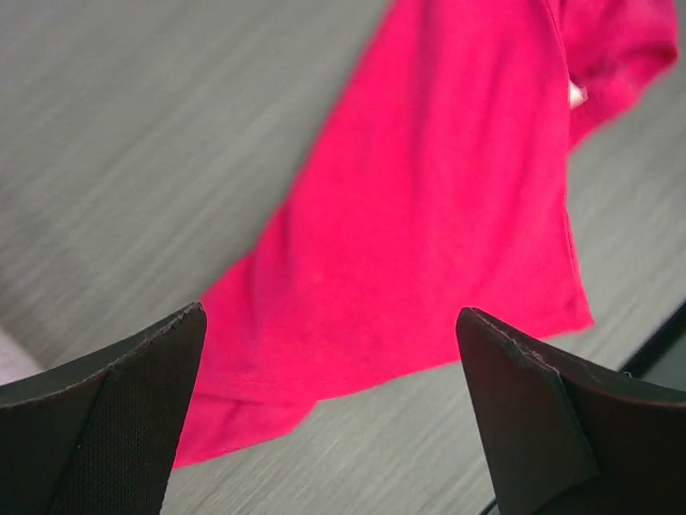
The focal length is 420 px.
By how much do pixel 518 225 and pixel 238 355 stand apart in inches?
9.08

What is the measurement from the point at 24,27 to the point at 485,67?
1.098 feet

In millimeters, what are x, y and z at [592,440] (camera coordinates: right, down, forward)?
(43, 31, 72)

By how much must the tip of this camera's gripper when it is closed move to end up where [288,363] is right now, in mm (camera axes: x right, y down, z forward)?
(-37, 57, 157)

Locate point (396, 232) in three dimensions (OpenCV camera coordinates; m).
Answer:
(0.038, -0.020, 0.311)

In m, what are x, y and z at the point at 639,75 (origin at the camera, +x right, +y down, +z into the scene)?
(0.232, -0.144, 0.326)

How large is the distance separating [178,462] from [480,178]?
30.6cm

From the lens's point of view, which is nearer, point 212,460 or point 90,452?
point 90,452

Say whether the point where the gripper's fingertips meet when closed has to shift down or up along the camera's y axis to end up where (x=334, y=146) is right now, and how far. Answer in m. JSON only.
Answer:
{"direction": "up", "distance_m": 0.101}

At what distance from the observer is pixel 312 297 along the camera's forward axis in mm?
305

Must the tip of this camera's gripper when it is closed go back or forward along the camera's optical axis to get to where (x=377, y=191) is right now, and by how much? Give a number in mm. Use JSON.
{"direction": "forward", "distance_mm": 161}

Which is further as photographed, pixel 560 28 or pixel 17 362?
pixel 560 28

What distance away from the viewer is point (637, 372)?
1.099 ft

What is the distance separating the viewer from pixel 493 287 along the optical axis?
0.32m

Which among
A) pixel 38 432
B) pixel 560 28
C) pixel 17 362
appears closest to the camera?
pixel 38 432

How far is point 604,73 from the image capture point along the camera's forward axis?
31.9 centimetres

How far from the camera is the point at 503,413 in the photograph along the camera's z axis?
0.356 ft

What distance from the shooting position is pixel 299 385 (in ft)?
1.01

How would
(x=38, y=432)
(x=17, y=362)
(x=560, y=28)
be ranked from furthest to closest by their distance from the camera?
1. (x=560, y=28)
2. (x=17, y=362)
3. (x=38, y=432)

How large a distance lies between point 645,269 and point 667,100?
138 millimetres

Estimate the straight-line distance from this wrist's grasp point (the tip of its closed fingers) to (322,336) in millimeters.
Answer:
163

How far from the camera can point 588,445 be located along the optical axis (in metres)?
0.07

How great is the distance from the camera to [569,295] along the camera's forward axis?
1.077ft

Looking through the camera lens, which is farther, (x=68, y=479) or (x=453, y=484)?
(x=453, y=484)

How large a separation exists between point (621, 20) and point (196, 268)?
1.227 feet

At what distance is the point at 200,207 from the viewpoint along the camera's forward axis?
307 millimetres

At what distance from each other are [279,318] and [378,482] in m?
0.15
